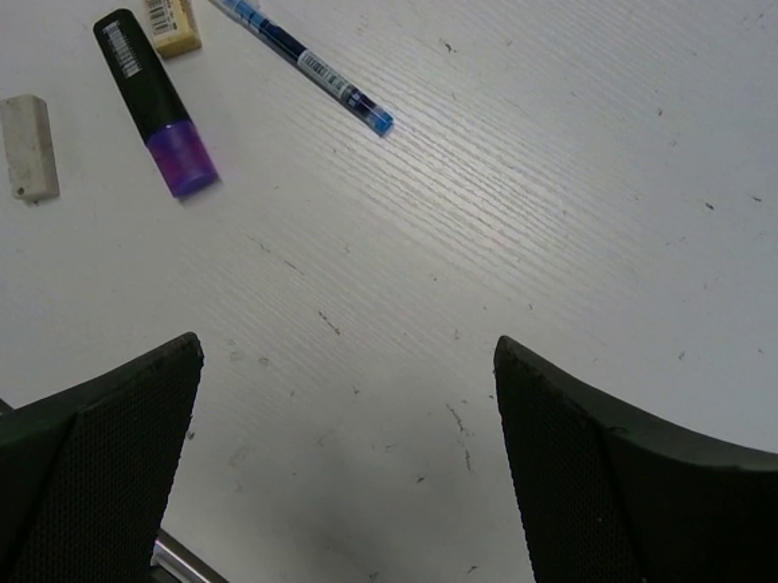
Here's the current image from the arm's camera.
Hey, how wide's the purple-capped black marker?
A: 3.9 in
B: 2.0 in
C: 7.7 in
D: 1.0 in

D

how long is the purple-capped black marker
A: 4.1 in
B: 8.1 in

A

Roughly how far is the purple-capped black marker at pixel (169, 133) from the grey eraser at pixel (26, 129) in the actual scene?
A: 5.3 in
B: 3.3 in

B

